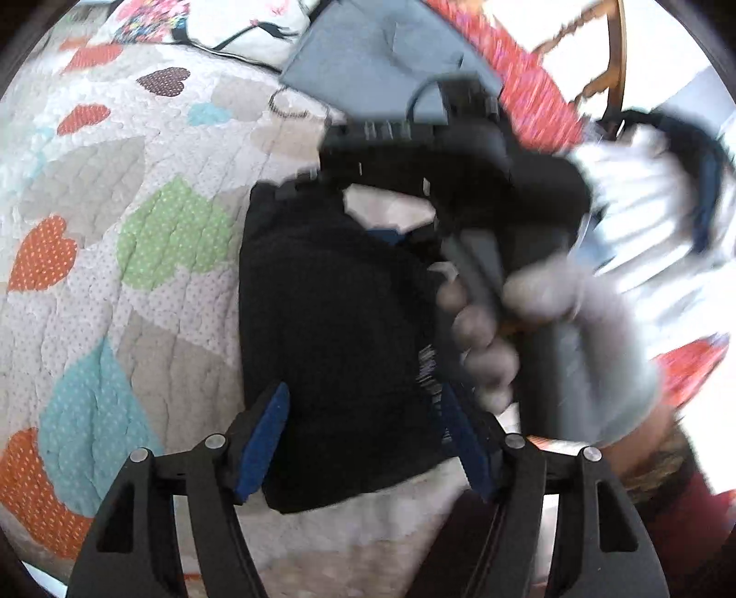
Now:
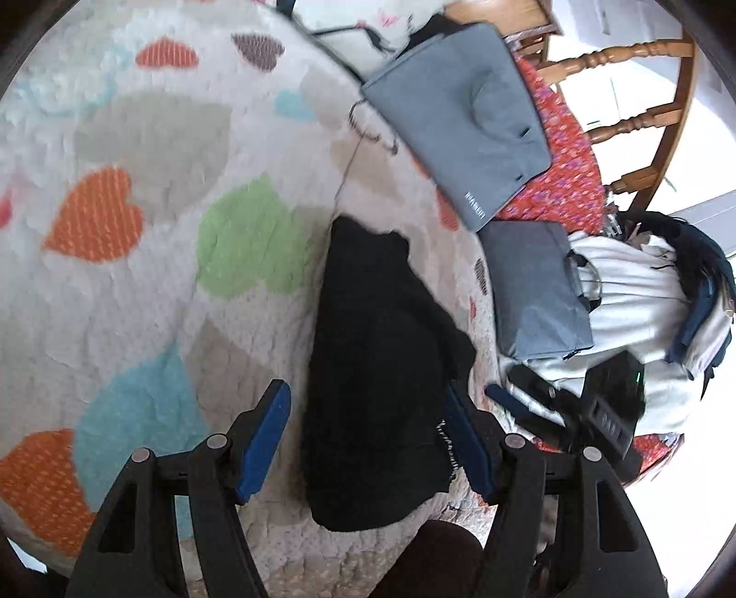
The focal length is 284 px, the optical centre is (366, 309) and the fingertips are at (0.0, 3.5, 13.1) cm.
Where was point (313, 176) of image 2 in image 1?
[231, 165]
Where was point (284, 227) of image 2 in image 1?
[202, 214]
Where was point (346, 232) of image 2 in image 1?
[257, 197]
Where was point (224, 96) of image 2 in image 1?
[137, 129]
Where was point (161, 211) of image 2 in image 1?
[90, 236]
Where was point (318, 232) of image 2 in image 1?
[240, 209]
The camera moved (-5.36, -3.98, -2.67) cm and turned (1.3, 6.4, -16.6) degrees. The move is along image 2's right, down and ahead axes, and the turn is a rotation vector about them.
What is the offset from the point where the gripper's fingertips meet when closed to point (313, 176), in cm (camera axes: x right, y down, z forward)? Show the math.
In image 1: (231, 165)
Lens distortion: too large to triangulate
Depth ≈ 22.1 cm
Right of the camera ≈ -4.6 cm
Down from the camera ≈ -11.4 cm
From the fingertips = (right, down, depth) − fingertips = (-4.6, -11.4, 22.1) − (0.0, 3.5, 13.1) = (-4.6, -14.9, 9.0) cm
If I closed now, would that point be between the fingertips? no
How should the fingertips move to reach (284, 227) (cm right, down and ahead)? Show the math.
In image 1: (202, 214)
Lens distortion: too large to triangulate
Depth ≈ 18.4 cm
Right of the camera ≈ -5.7 cm
Down from the camera ≈ -5.7 cm
From the fingertips = (right, down, depth) − fingertips = (-5.7, -5.7, 18.4) − (0.0, 3.5, 13.1) = (-5.7, -9.2, 5.3) cm
If I closed now, would that point be between the fingertips? no
